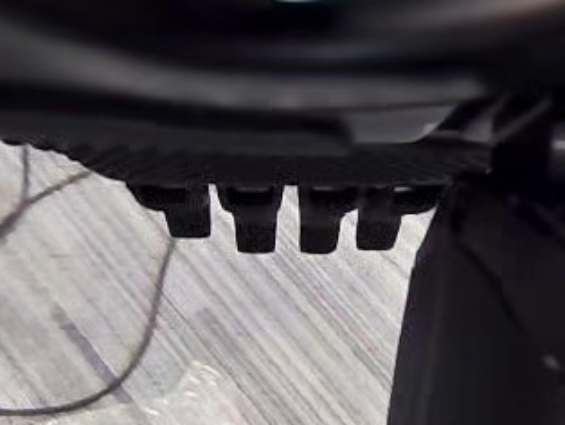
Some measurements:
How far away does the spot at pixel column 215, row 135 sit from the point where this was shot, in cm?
6.2
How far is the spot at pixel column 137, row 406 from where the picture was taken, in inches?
22.6
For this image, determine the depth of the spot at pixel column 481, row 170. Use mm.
64
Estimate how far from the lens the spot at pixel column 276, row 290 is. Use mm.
632
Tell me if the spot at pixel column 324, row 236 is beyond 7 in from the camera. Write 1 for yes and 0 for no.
0
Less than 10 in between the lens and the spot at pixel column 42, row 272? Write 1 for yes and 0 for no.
0
